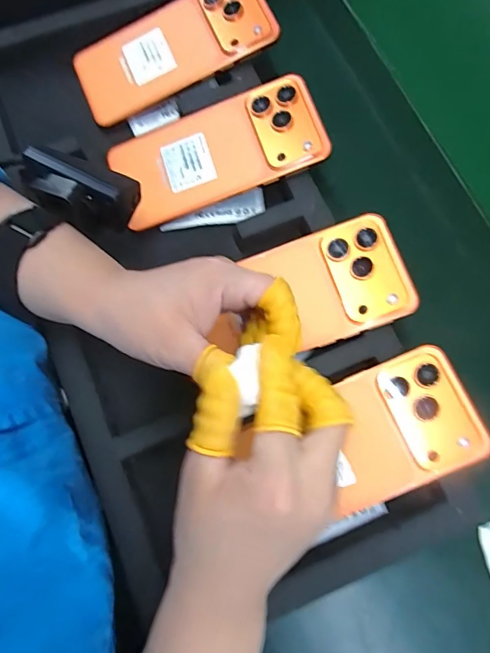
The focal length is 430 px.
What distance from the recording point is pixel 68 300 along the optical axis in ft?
0.79

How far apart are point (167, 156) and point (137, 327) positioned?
173 mm

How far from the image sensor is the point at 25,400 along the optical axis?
242mm

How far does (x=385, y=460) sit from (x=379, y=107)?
0.31 m

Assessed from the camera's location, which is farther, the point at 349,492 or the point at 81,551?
the point at 349,492

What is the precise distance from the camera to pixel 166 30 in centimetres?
35.9

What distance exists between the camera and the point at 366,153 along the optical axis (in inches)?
14.99

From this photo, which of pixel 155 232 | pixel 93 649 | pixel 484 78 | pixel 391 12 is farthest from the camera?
pixel 391 12

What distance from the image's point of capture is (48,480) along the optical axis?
0.22m

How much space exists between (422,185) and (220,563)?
1.072 ft

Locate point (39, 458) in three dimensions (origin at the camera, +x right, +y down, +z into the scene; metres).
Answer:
(-0.110, 0.071, 0.226)

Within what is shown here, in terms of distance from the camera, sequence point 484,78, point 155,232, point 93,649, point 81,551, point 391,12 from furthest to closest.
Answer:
point 391,12
point 484,78
point 155,232
point 81,551
point 93,649

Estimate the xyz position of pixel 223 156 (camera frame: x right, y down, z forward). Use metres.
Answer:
(-0.017, -0.129, 0.332)

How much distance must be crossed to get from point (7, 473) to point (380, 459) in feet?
0.70

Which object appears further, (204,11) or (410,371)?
(204,11)

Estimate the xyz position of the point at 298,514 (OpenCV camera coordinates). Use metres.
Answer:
(0.022, 0.078, 0.174)

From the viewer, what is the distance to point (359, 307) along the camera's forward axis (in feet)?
0.96

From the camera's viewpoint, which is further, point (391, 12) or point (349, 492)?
point (391, 12)

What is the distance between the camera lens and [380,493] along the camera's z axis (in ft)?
0.88

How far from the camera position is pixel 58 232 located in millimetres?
260

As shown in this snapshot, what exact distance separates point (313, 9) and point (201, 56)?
0.14 metres

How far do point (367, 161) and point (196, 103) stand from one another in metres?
0.15

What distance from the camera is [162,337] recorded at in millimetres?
217
